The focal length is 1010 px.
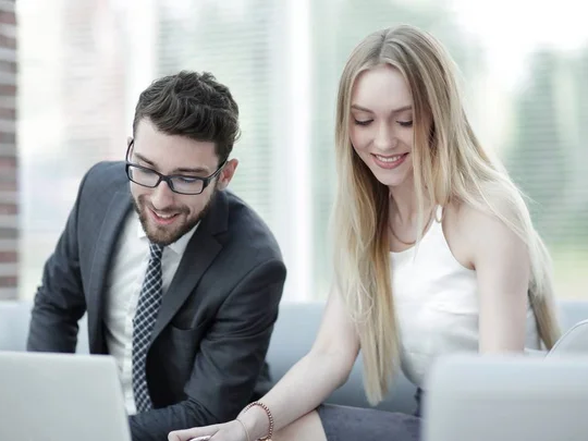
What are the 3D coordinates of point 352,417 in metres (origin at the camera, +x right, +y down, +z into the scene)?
(0.13, 0.44, 2.24)

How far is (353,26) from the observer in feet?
15.9

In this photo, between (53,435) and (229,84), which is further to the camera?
(229,84)

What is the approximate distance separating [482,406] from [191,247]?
4.37ft

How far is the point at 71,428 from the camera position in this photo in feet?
5.77

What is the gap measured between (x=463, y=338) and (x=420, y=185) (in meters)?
0.35

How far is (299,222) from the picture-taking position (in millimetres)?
4927

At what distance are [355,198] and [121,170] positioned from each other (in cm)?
71

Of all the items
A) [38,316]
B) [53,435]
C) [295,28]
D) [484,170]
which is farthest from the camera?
[295,28]

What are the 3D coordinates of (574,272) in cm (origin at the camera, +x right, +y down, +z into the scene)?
(129, 24, 466)

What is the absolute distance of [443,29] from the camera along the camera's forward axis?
185 inches

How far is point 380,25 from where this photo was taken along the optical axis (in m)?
4.83

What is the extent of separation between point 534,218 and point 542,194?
0.38ft

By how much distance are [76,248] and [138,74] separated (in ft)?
8.34

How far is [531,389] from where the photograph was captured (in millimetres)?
1273

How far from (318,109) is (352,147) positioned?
2.61 m

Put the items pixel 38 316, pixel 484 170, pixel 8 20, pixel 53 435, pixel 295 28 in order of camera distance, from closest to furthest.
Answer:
pixel 53 435, pixel 484 170, pixel 38 316, pixel 8 20, pixel 295 28

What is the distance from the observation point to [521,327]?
6.86 ft

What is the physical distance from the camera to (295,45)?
16.2 ft

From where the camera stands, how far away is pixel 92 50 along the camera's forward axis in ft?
16.7

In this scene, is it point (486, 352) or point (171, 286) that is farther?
point (171, 286)

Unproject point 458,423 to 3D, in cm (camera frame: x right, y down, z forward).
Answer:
(21, 25, 126)

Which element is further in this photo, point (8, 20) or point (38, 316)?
point (8, 20)
